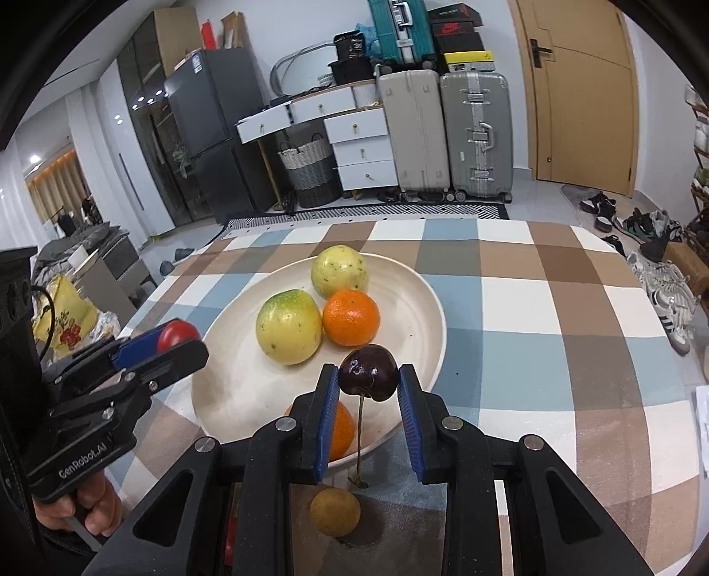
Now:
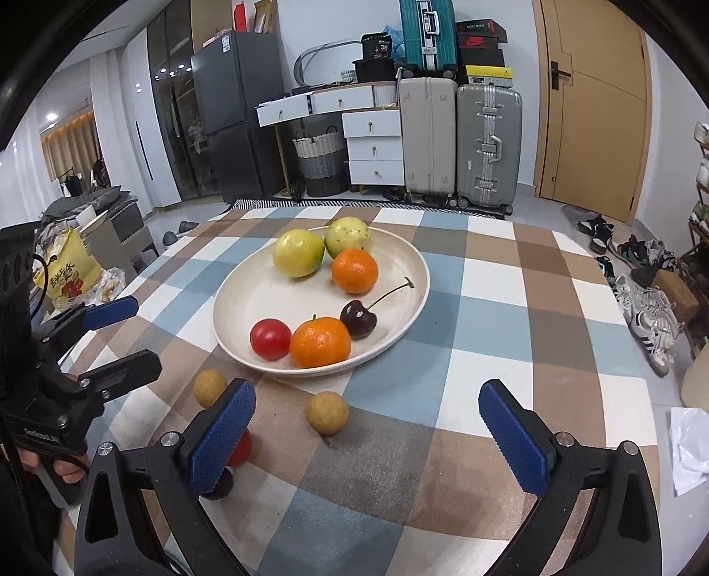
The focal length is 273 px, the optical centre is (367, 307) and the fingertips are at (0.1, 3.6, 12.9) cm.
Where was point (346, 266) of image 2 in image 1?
[339, 317]
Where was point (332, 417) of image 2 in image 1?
[340, 525]
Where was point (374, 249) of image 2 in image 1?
[373, 282]
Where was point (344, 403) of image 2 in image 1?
[355, 501]
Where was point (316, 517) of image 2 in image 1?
out of view
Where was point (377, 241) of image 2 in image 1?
[375, 269]
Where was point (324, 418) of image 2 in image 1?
[330, 524]
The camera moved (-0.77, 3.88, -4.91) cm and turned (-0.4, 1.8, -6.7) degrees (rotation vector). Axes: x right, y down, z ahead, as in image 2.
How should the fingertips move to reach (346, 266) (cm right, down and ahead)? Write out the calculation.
In image 1: (339, 317)
Lens distortion: small
Corrected for the turn = (339, 317) rotated by (0.4, -1.8, 6.7) degrees = (329, 311)
Disparity in y = 311 − 266 = 45 px
Pixels from centre = 311 − 307 = 4 px
Depth = (focal length × move down − pixels from centre × move ahead) ÷ disparity = (273 × 3.88 − 4 × (-4.91)) ÷ 45 = (1059.24 − (-19.64)) ÷ 45 = 1078.88 ÷ 45 = 24.0 cm
Right of the camera = (x − centre x) × depth ÷ focal length = (346 − 367) × 24.0 ÷ 273 = -1.8 cm
Down from the camera = (y − centre y) × depth ÷ focal length = (266 − 307) × 24.0 ÷ 273 = -3.6 cm
From the fingertips = (right, down, depth) − fingertips = (-1.8, -3.6, 24.0) − (0.1, 3.6, 12.9) = (-1.9, -7.2, 11.1) cm
Would the fingertips close on that exact spot? no
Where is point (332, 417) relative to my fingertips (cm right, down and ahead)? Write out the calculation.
In image 1: (340, 525)
Lens distortion: too large to triangulate
Estimated depth ≈ 15.3 cm
Right of the camera ≈ -2.1 cm
Down from the camera ≈ 6.6 cm
From the fingertips = (right, down, depth) − fingertips = (-2.1, 6.6, 15.3) − (0.1, 3.6, 12.9) = (-2.2, 3.0, 2.4) cm
Would the fingertips close on that exact spot? no
